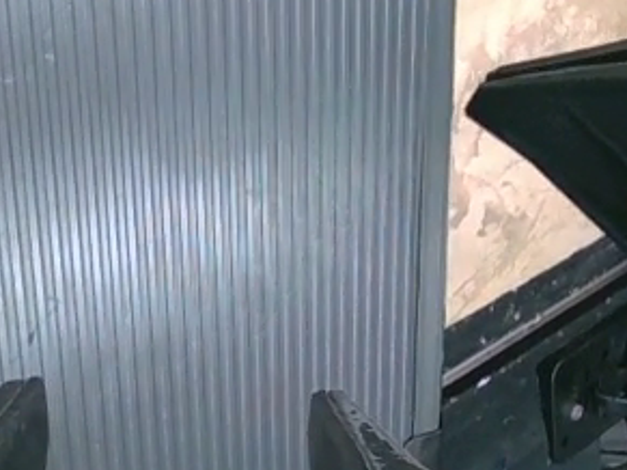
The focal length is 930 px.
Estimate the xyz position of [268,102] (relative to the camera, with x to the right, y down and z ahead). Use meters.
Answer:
(-0.012, -0.034, 0.241)

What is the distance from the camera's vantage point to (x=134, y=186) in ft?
0.726

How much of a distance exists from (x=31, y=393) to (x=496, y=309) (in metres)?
0.401

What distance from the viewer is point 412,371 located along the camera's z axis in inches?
11.87

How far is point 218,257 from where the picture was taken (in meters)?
0.242

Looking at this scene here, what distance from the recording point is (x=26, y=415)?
0.125m

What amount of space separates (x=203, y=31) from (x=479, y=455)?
356 millimetres

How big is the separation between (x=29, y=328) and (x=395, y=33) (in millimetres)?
130

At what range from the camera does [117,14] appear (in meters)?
0.209

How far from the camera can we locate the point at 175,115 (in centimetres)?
22.4

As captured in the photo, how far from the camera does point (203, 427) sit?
0.824ft

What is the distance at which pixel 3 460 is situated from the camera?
0.357 feet

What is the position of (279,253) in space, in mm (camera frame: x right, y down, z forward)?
(-10, 5, 253)

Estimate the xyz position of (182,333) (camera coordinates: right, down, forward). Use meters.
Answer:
(-0.035, 0.025, 0.239)

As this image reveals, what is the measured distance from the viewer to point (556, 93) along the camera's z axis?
1.011 ft

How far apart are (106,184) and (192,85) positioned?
33 millimetres
